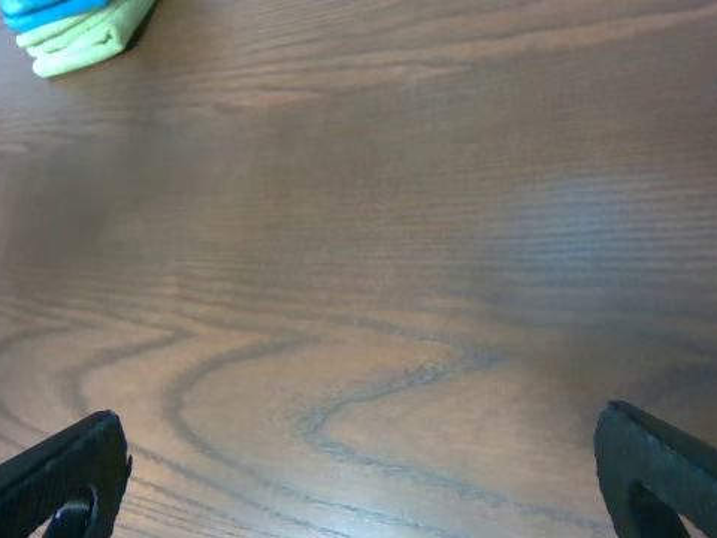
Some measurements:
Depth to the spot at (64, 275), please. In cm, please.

37.9 cm

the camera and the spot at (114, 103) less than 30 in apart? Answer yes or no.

yes

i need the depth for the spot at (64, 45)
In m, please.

0.498 m

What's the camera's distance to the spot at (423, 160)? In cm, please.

28.7 cm

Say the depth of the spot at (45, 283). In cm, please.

38.5 cm

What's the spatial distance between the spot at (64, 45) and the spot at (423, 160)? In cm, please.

44.0 cm

